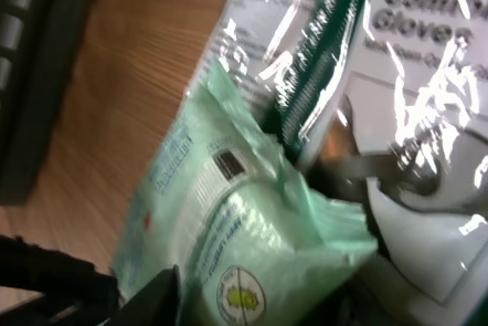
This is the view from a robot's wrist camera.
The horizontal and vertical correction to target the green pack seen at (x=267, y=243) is zero centimetres right and two centimetres up.
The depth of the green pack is eight centimetres.
